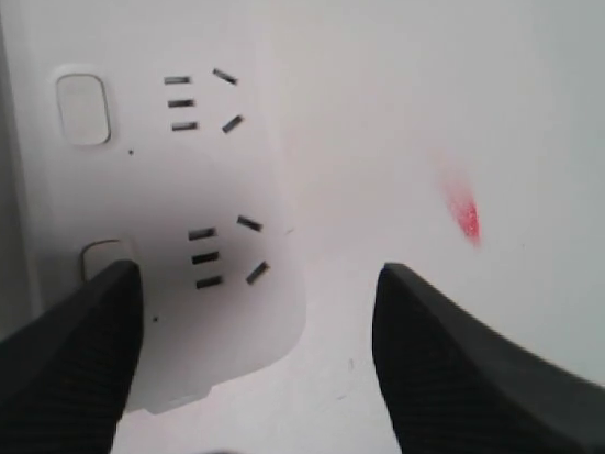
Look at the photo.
[request] Determine the physical width of the rounded-square white switch near (81, 92). Answer in cm.
[reply] 1.1
[request] Looking at this picture, how long is the rounded-square white switch near (81, 92)? Answer in cm.
[reply] 1.7
